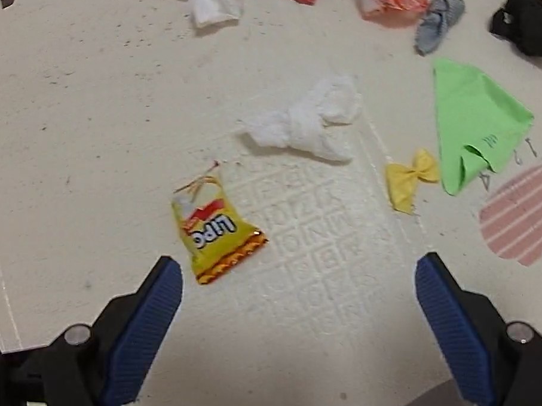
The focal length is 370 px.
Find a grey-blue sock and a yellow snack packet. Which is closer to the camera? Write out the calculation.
Grey-blue sock: at (440, 21), depth ~ 40.9 cm
Yellow snack packet: at (216, 232), depth ~ 27.9 cm
Comparison: 27.9 < 40.9
Answer: yellow snack packet
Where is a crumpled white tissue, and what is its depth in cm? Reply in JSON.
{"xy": [308, 122], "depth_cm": 31.8}
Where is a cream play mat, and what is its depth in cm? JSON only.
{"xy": [57, 137], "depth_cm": 30.9}
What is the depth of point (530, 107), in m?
0.41
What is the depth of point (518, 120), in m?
0.39
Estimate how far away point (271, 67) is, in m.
0.37
